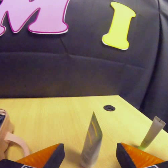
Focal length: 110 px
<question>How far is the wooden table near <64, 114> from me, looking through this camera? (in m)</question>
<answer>0.374 meters</answer>
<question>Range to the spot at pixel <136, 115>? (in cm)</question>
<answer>39.4 centimeters</answer>
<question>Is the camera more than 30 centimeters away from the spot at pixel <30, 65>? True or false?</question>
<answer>true</answer>
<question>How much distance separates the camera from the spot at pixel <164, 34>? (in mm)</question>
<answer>475 millimeters</answer>
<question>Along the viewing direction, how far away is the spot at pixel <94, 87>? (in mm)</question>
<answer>500 millimeters</answer>
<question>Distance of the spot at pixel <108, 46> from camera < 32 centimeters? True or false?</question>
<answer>false</answer>
